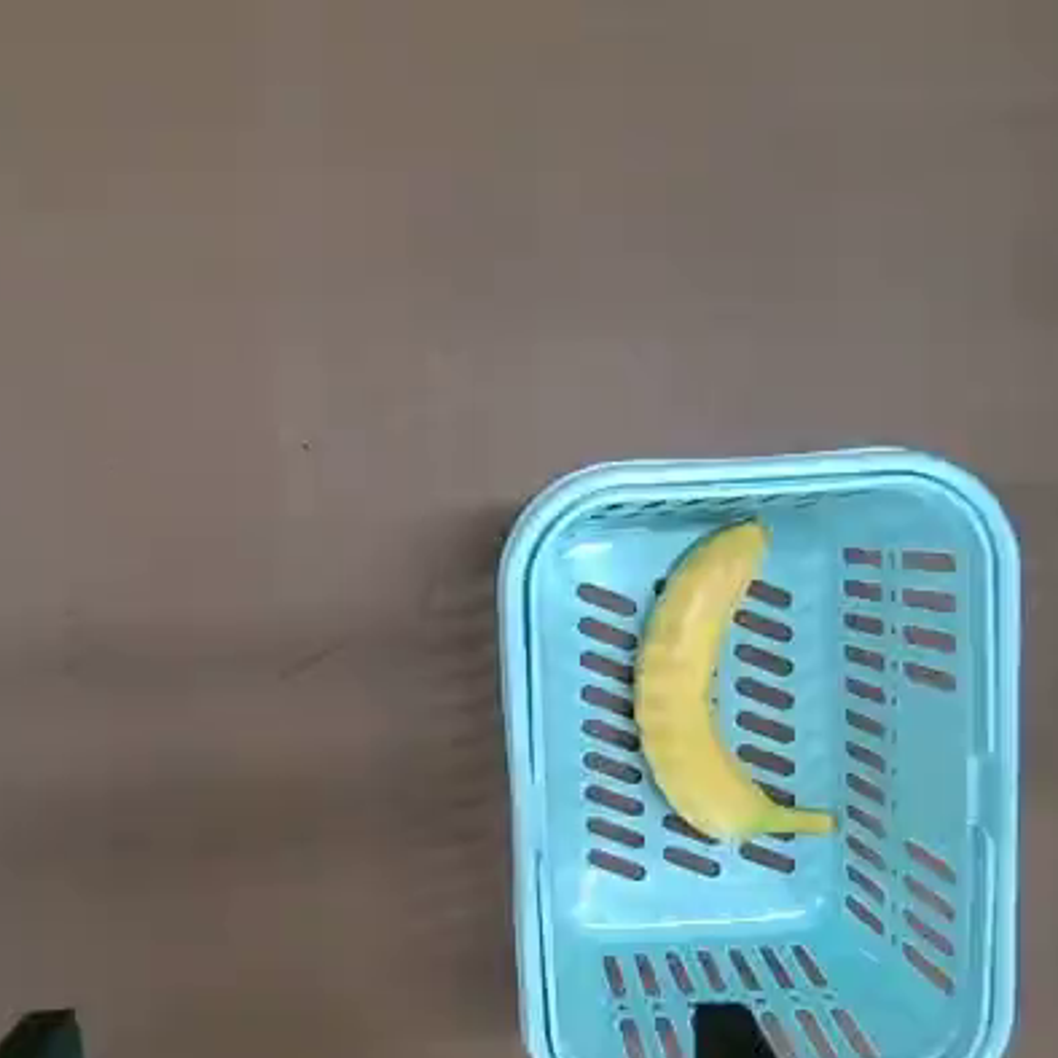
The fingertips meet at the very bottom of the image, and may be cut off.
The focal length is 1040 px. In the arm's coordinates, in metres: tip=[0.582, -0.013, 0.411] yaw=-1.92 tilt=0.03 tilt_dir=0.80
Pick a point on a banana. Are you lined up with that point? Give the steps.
Banana: pixel (704, 780)
Spot straight below the gripper: (458, 673)
Gap right in the picture ≈ 0.124 m
Gap up in the picture ≈ -0.052 m
Picture right, in the arm's axes = (cos(yaw), sin(yaw)) = (cos(-1.92), sin(-1.92)) = (-0.342, -0.940)
Picture up, in the arm's axes = (-sin(yaw), cos(yaw)) = (0.940, -0.342)
Move = gap right * picture right + gap up * picture up = 0.124 * (-0.342, -0.940) + (-0.052) * (0.940, -0.342) = (-0.091, -0.099) m
New position = tip + move = (0.582, -0.013) + (-0.091, -0.099) = (0.491, -0.112) m
Length of the move = sqrt((-0.091)^2 + (-0.099)^2) = 0.134 m
Lined up (within 0.02 m)? 0.134 >= 0.02, so no
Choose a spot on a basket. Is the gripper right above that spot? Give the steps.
Basket: pixel (866, 691)
Spot straight below the gripper: (458, 673)
Gap right in the picture ≈ 0.200 m
Gap up in the picture ≈ -0.006 m
Picture right, in the arm's axes = (cos(yaw), sin(yaw)) = (cos(-1.92), sin(-1.92)) = (-0.342, -0.940)
Picture up, in the arm's axes = (-sin(yaw), cos(yaw)) = (0.940, -0.342)
Move = gap right * picture right + gap up * picture up = 0.200 * (-0.342, -0.940) + (-0.006) * (0.940, -0.342) = (-0.074, -0.186) m
New position = tip + move = (0.582, -0.013) + (-0.074, -0.186) = (0.508, -0.199) m
Length of the move = sqrt((-0.074)^2 + (-0.186)^2) = 0.200 m
Lined up (within 0.02 m)? 0.200 >= 0.02, so no
